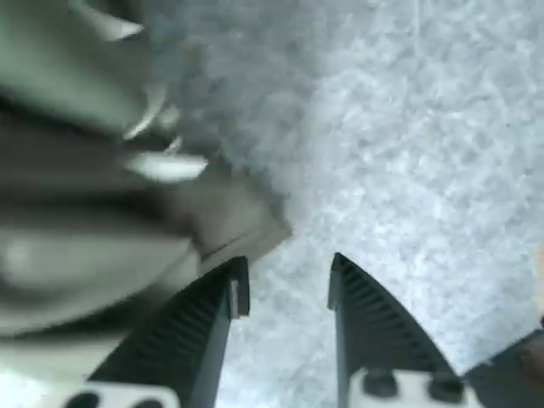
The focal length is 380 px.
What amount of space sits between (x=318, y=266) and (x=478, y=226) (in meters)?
0.07

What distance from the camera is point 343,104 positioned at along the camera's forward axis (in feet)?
0.46

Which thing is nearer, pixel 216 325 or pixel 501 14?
pixel 216 325

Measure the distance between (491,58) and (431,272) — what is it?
96mm

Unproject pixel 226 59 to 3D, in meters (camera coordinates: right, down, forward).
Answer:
(-0.015, -0.049, 0.130)

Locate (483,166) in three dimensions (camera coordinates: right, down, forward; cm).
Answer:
(8.5, -1.6, 15.5)

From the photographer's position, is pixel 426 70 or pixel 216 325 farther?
pixel 426 70

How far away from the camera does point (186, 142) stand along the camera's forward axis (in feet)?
0.47

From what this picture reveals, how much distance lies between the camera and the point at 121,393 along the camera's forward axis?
7.3 cm

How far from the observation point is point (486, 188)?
16.0 centimetres

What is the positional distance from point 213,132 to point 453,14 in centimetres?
9.0

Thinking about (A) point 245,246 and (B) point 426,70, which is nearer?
(B) point 426,70

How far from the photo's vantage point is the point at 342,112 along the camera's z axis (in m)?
0.14

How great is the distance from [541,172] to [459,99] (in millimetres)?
52

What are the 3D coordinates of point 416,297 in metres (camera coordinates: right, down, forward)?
(0.073, 0.046, 0.191)

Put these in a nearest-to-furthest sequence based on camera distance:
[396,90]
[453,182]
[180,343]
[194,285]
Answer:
[180,343]
[194,285]
[396,90]
[453,182]

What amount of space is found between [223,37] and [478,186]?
0.382ft

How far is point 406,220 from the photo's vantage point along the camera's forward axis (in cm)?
16.6

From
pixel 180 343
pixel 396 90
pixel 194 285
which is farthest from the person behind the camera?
pixel 396 90

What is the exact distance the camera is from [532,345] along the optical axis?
0.697 ft

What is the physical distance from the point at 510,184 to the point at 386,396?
0.12 m

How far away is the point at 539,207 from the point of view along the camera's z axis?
0.545ft

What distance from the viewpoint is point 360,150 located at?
14.8 cm
